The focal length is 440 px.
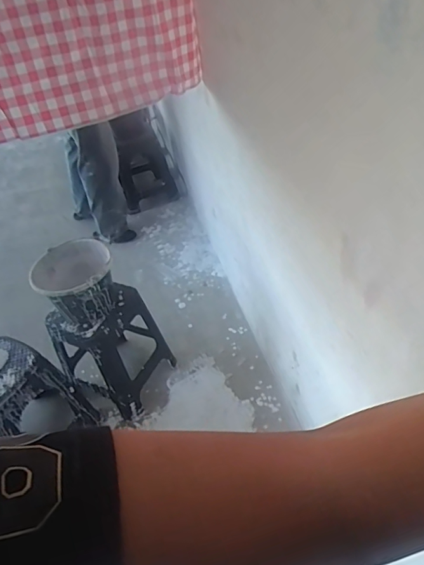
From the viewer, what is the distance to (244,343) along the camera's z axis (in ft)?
6.581

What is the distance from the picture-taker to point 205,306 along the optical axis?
2.127 m

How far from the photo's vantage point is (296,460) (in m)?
0.237

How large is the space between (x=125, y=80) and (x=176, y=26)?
22.9cm

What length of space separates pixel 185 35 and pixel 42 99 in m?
0.462

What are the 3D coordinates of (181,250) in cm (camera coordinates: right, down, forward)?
(-17.3, -18.0, 248.9)

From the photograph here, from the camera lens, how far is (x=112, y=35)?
4.114ft

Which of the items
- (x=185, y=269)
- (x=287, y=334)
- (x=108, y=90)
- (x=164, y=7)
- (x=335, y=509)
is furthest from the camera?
(x=185, y=269)

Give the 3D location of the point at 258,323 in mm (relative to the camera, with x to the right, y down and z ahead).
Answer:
(224, 196, 2128)

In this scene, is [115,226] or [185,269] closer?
[185,269]

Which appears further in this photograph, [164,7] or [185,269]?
[185,269]

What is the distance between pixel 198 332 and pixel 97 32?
4.166ft

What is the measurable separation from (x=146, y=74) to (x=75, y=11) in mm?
258

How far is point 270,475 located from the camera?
23.8cm

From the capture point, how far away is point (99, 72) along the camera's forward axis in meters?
1.357

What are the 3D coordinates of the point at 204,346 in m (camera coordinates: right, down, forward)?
(-0.037, 0.294, 2.044)

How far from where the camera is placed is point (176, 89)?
1515 mm

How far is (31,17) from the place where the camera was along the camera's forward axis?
1.211 metres

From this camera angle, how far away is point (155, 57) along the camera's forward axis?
4.412 feet

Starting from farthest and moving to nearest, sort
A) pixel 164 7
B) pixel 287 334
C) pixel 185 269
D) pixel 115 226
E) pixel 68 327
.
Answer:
pixel 115 226 > pixel 185 269 > pixel 287 334 > pixel 68 327 > pixel 164 7

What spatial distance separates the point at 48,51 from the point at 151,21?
1.029 ft

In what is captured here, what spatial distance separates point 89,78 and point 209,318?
45.33 inches

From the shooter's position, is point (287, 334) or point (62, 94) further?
point (287, 334)
